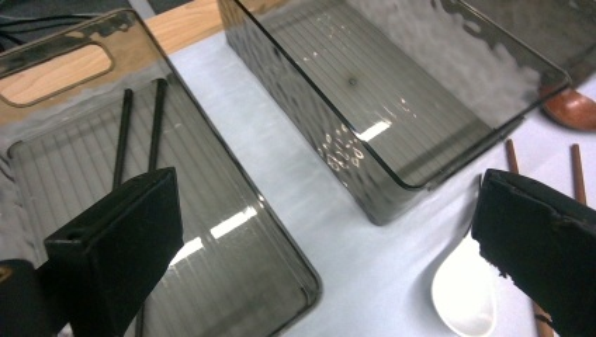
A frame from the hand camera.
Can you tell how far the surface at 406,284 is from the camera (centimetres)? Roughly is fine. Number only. 22
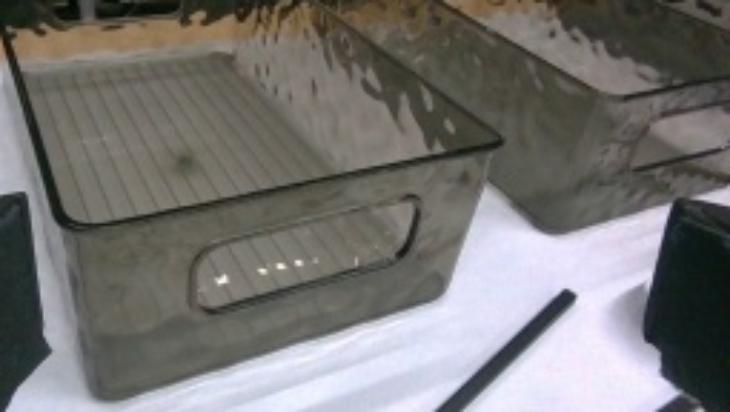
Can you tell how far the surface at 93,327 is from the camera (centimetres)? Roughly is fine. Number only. 18
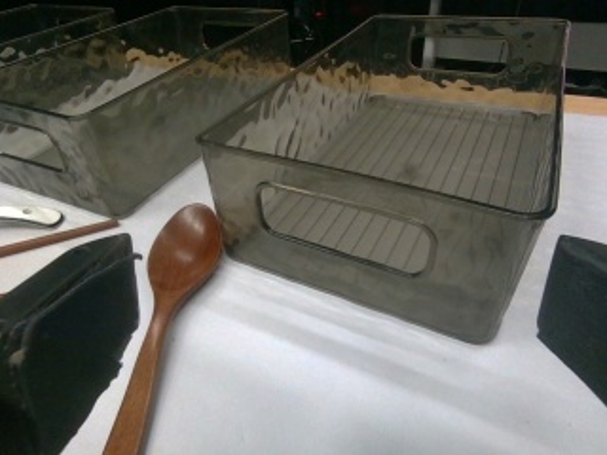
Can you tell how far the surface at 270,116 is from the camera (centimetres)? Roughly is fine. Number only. 25
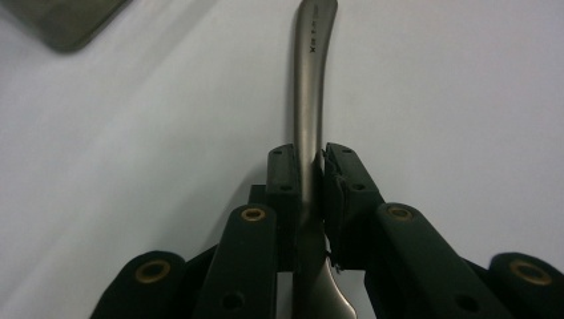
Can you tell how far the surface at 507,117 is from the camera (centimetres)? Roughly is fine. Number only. 13
